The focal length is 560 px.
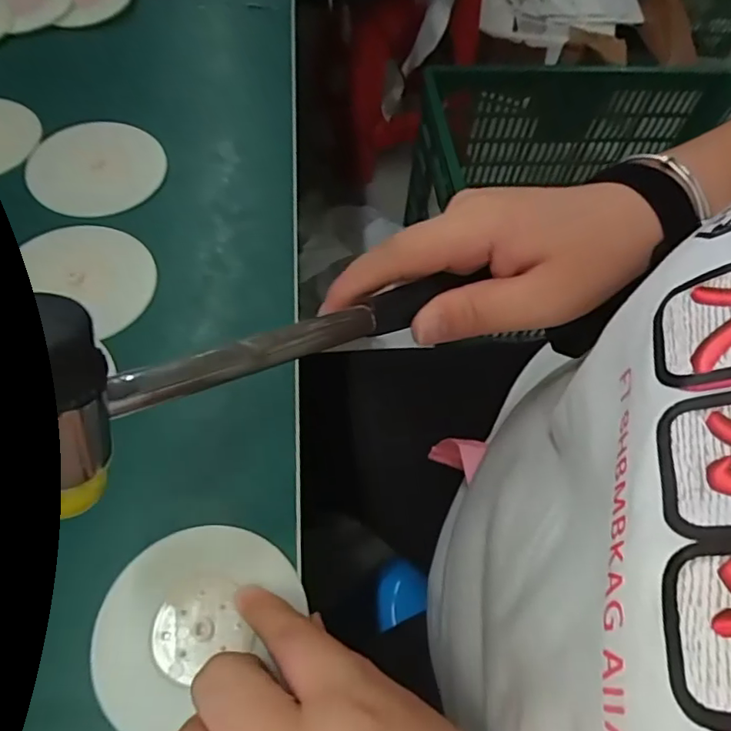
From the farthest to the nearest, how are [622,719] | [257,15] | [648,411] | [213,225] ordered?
[257,15]
[213,225]
[648,411]
[622,719]

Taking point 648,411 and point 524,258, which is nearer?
point 648,411

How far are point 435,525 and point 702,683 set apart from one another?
445mm

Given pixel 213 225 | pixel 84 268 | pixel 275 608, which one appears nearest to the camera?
pixel 275 608

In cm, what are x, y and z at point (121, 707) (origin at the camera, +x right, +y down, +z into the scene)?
(-9.6, 13.5, 21.9)

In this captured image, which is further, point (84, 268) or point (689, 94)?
point (689, 94)

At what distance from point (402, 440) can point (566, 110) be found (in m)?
0.91

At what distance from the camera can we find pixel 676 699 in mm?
121

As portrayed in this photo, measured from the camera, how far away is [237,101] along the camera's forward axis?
17.05 inches

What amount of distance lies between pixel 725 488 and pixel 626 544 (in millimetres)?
29

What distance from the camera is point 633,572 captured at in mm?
146

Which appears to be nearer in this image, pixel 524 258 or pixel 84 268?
pixel 524 258

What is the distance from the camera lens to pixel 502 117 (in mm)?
1142

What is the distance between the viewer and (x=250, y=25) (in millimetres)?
496

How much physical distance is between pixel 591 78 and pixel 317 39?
596mm

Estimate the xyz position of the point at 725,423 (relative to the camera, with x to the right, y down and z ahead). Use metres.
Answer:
(0.096, 0.016, 0.149)

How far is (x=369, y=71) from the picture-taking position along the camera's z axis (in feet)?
4.11

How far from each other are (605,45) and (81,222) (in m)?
1.51

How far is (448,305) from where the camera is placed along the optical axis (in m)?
0.24

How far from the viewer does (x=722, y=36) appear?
1799 mm

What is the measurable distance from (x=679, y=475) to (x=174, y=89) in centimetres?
44.2

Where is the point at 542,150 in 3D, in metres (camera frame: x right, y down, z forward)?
(0.391, -0.476, 1.232)

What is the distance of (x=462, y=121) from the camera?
1.14 meters
